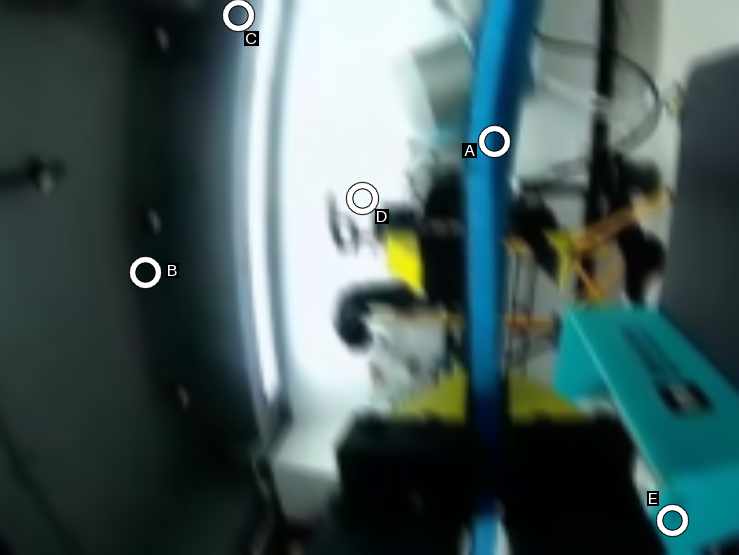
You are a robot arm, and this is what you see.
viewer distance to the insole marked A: 0.08 m.
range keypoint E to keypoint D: 3.03 m.
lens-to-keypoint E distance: 0.30 m.
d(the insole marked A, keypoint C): 3.27 m.
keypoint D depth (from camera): 3.20 m.
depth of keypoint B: 3.08 m.
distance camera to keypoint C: 2.65 m.
